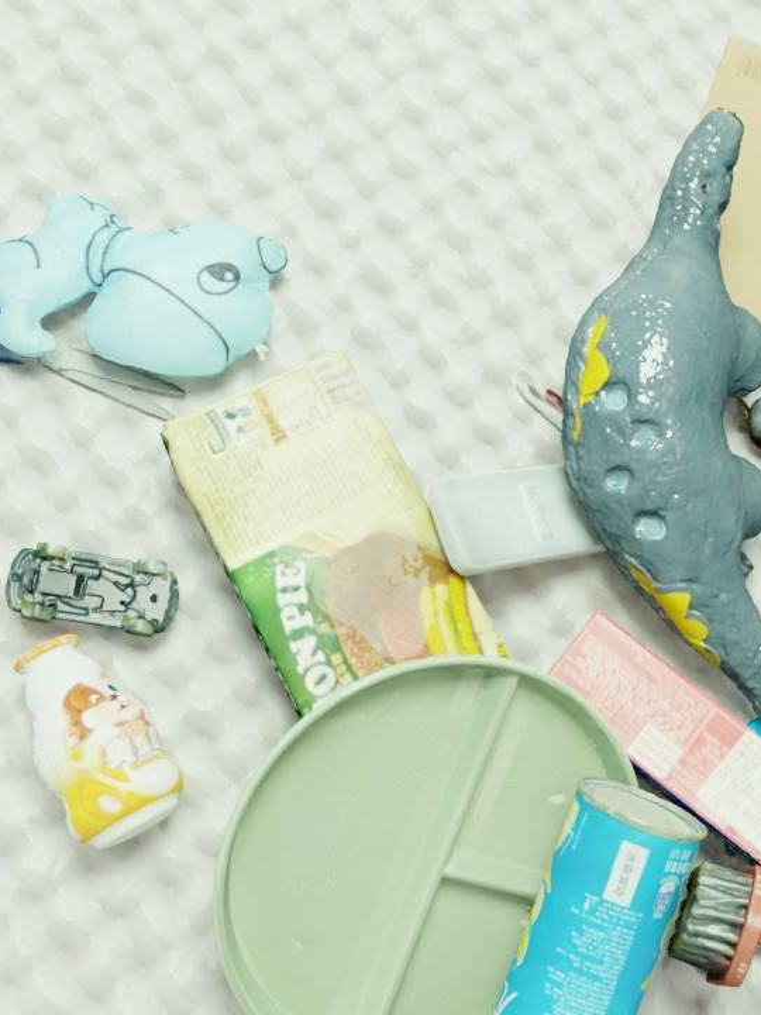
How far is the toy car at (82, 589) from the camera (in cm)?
70.9
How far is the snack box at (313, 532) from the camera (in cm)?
71.9
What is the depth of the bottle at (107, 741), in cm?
67.5
